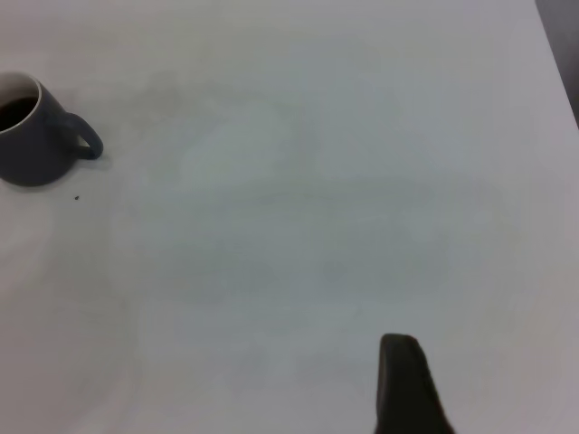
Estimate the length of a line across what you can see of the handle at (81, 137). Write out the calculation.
Actual size ≈ 4.9 cm
Edge pixels: (67, 113), (95, 158)
Size in the image = sqrt((95 - 67)^2 + (158 - 113)^2) = 53 px
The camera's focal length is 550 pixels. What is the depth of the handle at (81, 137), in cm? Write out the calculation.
Depth = focal length * actual size / size in the image = 550 * 4.9 / 53 = 50.8 cm
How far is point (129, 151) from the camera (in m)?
0.517
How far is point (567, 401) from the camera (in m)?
0.397
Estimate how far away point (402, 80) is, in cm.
54.9
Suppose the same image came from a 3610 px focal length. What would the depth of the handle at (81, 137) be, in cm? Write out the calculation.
Depth = focal length * actual size / size in the image = 3610 * 4.9 / 53 = 333.8 cm
